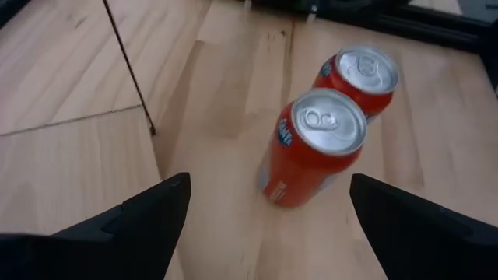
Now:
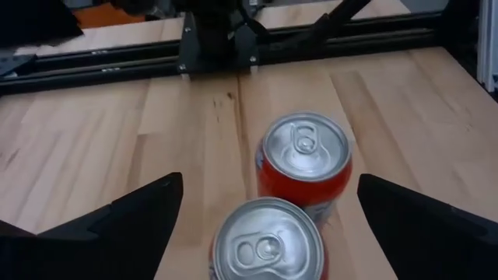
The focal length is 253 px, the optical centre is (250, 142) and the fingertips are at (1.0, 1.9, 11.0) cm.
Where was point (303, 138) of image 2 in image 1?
[365, 64]
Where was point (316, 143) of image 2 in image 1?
[374, 71]
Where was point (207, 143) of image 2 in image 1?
[256, 66]
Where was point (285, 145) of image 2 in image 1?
[351, 65]
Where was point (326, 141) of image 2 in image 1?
[381, 72]
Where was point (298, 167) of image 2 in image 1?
[357, 81]
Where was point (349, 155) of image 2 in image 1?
[395, 87]
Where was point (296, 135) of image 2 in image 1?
[360, 61]
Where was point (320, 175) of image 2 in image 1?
[373, 91]
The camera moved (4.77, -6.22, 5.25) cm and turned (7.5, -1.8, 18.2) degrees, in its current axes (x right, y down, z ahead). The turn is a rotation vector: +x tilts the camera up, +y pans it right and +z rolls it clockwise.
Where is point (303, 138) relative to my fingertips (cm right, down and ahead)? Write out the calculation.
Match in image 1: (365, 64)
Lens distortion: small
Corrected for the turn = (365, 64) rotated by (-7.5, 1.8, -18.2) degrees = (345, 66)
Parallax in y = 66 − 138 = -72 px
Pixels from centre = 66 − 142 = -76 px
Depth = (focal length × move down − pixels from centre × move ahead) ÷ parallax = (253 × (-6.22) − (-76) × 5.25) ÷ (-72) = (-1573.66 − (-399)) ÷ (-72) = -1174.66 ÷ (-72) = 16.3 cm
Right of the camera = (x − centre x) × depth ÷ focal length = (303 − 250) × 16.3 ÷ 253 = 3.4 cm
Down from the camera = (y − centre y) × depth ÷ focal length = (138 − 142) × 16.3 ÷ 253 = -0.3 cm
From the fingertips = (right, down, depth) − fingertips = (3.4, -0.3, 16.3) − (1.0, 1.9, 11.0) = (2.4, -2.2, 5.3) cm
If I closed now, would that point be between the fingertips? no
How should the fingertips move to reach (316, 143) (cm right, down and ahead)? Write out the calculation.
Match in image 1: (374, 71)
Lens distortion: small
Corrected for the turn = (374, 71) rotated by (-7.5, 1.8, -18.2) degrees = (356, 69)
Parallax in y = 69 − 143 = -74 px
Pixels from centre = 69 − 142 = -73 px
Depth = (focal length × move down − pixels from centre × move ahead) ÷ parallax = (253 × (-6.22) − (-73) × 5.25) ÷ (-74) = (-1573.66 − (-383.25)) ÷ (-74) = -1190.41 ÷ (-74) = 16.1 cm
Right of the camera = (x − centre x) × depth ÷ focal length = (316 − 250) × 16.1 ÷ 253 = 4.2 cm
Down from the camera = (y − centre y) × depth ÷ focal length = (143 − 142) × 16.1 ÷ 253 = 0.1 cm
From the fingertips = (right, down, depth) − fingertips = (4.2, 0.1, 16.1) − (1.0, 1.9, 11.0) = (3.2, -1.8, 5.1) cm
If I closed now, would that point be between the fingertips? no
